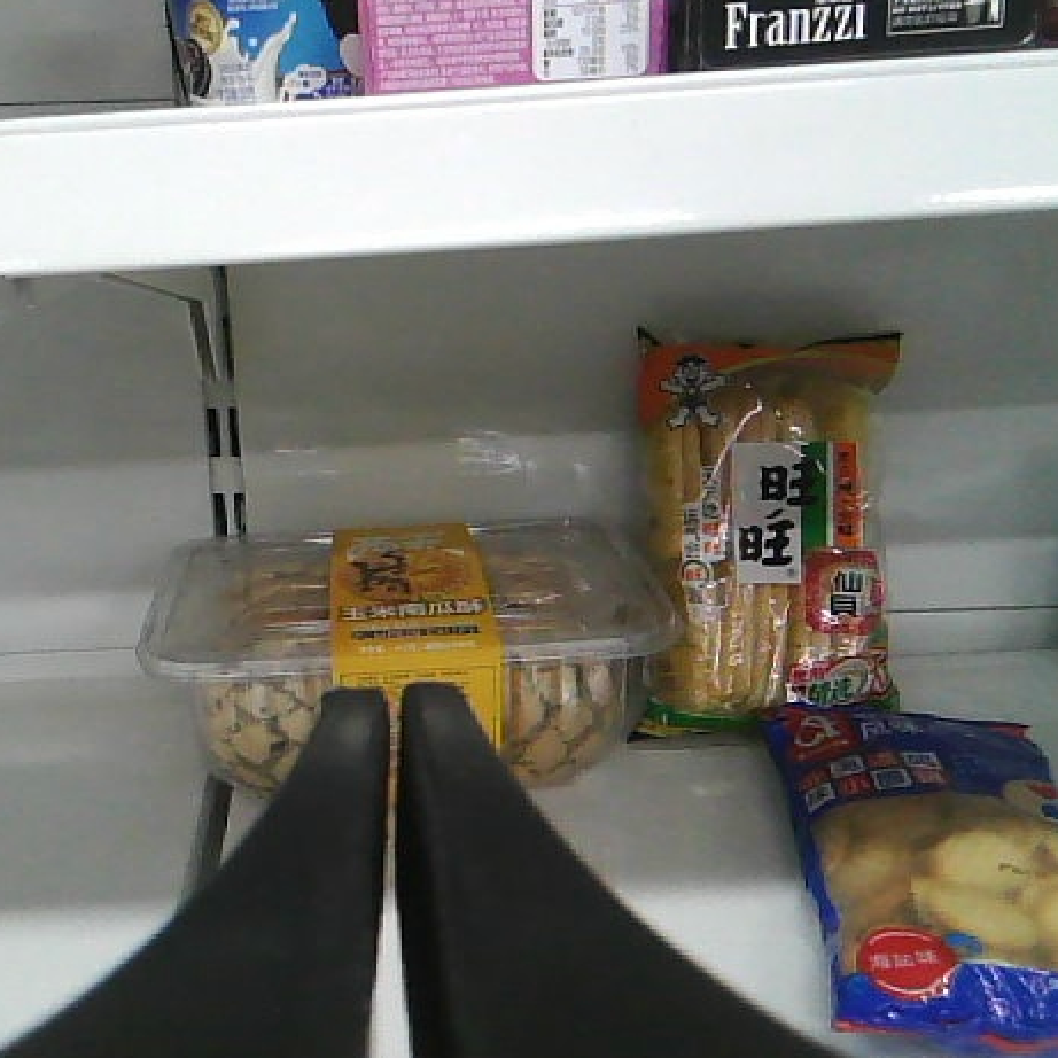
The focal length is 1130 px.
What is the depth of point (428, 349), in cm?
60.3
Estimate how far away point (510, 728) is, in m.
0.50
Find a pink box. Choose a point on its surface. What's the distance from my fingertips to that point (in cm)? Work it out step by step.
Where the fingertips would meet: pixel (392, 770), depth ~ 12.0 cm
Pink box: pixel (464, 28), depth ~ 31.6 cm
Ahead = object depth - fingertip depth = 31.6 - 12.0 = 19.6 cm
Right of the fingertips ~ 2.0 cm
Down from the fingertips ~ -15.8 cm
Distance = sqrt(ahead**2 + right**2 + down**2) = sqrt(19.6**2 + 2.0**2 + (-15.8)**2) = 25.3 cm
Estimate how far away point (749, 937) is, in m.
0.43
